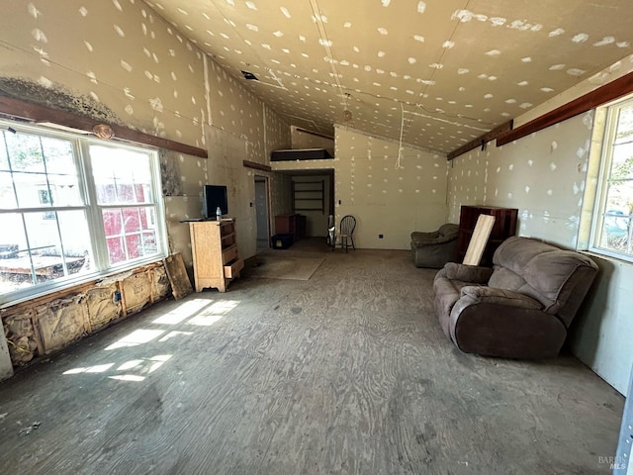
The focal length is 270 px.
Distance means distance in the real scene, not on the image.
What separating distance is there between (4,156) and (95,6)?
5.76 feet

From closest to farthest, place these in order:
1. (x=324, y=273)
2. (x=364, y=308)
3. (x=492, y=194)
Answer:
1. (x=364, y=308)
2. (x=492, y=194)
3. (x=324, y=273)

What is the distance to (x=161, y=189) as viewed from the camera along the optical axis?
3.57 meters

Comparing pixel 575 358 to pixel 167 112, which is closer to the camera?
pixel 575 358

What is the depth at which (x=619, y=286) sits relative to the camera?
1.89 m

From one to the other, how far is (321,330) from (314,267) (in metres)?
2.41

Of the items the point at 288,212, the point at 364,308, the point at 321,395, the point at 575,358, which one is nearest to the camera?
the point at 321,395

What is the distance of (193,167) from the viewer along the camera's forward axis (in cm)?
413

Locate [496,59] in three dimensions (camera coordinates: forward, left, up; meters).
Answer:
(2.17, -1.46, 1.45)

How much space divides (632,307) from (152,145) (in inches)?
187

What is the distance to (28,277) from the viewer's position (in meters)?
2.31

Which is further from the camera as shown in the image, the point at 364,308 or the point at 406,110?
the point at 406,110

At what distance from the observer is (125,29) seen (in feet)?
9.69

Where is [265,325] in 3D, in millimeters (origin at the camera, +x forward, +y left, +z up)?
(2902, 555, -955)

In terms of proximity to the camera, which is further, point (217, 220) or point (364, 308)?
point (217, 220)

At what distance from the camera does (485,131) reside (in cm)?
402

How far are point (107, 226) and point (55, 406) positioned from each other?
1831mm

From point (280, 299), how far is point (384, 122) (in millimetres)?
3795

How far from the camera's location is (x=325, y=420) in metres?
1.66

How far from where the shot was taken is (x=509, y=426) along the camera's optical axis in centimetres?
161

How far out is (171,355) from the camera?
2.36 meters

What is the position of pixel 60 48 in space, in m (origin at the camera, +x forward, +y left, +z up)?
(2.37, 2.28, 1.68)

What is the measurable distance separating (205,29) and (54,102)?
2069 mm
